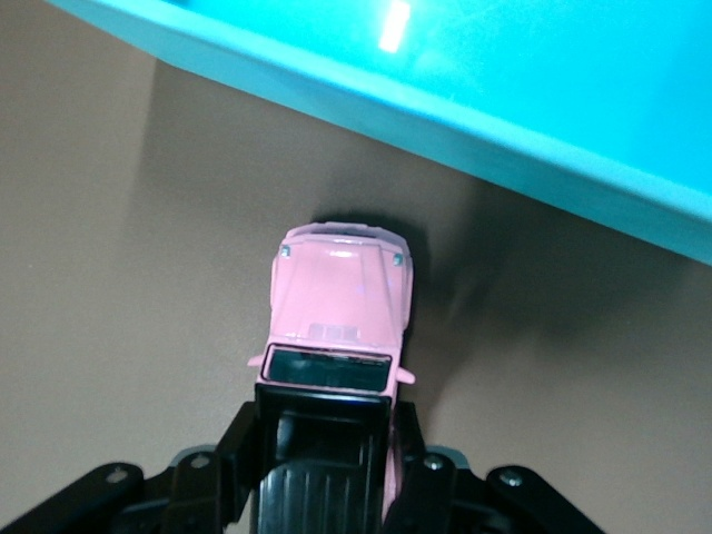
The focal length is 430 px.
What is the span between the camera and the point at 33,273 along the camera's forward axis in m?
0.196

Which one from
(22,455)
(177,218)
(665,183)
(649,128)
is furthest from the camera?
(22,455)

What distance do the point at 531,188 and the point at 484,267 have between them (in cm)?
4.4

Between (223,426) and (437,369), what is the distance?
9.8 centimetres

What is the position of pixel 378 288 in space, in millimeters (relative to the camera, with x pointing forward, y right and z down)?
(145, 7, 7)

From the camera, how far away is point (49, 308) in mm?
197

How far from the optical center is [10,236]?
0.196 m

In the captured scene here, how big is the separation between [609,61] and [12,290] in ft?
0.890

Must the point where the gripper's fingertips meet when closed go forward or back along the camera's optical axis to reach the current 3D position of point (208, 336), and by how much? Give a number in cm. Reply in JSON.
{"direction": "forward", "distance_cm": 2.4}

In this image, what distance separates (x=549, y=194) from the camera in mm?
131

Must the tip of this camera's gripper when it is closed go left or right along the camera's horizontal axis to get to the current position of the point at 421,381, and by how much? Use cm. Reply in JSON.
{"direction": "right", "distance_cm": 3.7}

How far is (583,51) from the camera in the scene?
0.520 feet

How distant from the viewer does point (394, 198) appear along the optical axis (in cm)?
17.2

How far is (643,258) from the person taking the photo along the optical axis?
0.533 ft

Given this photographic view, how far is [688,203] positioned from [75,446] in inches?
9.82

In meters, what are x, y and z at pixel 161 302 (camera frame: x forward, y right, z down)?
(0.189, -0.087, 0.015)

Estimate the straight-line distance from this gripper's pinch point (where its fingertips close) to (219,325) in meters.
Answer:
0.065

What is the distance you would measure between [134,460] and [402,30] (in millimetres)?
221

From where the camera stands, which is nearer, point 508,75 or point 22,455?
point 508,75

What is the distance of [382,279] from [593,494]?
12.7cm

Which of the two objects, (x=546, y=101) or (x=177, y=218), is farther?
(x=177, y=218)

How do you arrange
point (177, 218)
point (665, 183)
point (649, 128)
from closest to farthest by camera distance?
point (665, 183) < point (649, 128) < point (177, 218)

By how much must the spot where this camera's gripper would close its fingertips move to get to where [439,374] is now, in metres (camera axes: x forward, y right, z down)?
(0.012, 0.044, -0.017)

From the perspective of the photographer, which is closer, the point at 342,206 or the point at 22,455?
the point at 342,206

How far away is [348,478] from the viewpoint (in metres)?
0.136

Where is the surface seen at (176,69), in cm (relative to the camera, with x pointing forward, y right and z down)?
(17.9, -7.6, -8.4)

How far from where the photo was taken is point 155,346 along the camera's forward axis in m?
0.192
